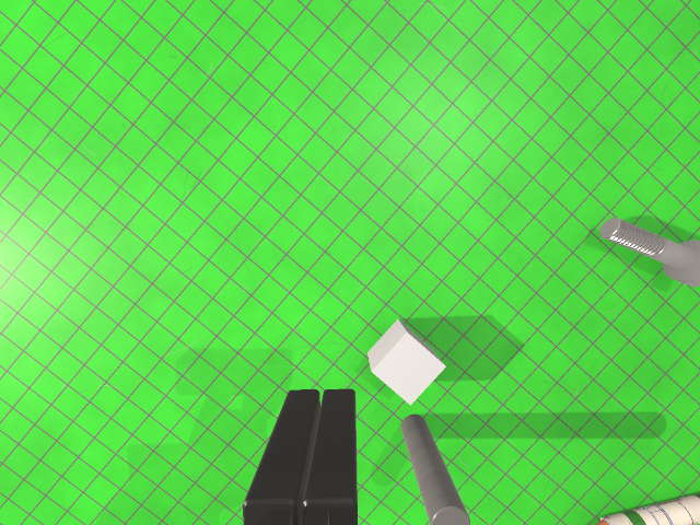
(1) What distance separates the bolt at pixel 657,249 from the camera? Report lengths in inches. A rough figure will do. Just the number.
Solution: 9
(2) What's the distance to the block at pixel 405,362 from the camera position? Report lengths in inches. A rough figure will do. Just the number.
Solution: 8
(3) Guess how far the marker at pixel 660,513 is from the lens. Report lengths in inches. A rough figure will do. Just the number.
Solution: 10
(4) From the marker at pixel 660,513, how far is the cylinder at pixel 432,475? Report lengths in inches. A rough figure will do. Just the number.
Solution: 8
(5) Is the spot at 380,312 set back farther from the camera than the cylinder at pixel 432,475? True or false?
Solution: true
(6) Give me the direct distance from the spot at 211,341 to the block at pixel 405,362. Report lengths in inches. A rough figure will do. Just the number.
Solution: 6
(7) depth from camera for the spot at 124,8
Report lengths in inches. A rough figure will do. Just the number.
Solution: 9
